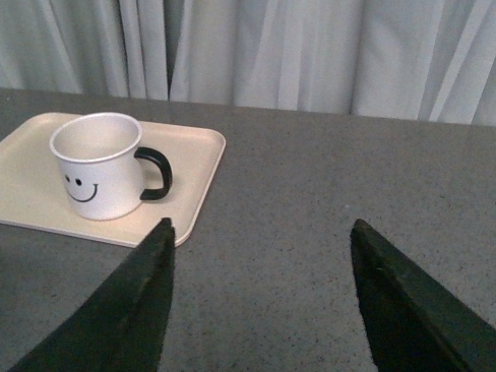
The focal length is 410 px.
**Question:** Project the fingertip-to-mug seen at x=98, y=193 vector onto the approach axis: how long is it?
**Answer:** Approximately 25.1 cm

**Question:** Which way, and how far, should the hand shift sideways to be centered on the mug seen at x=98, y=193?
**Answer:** Left: 14.2 cm

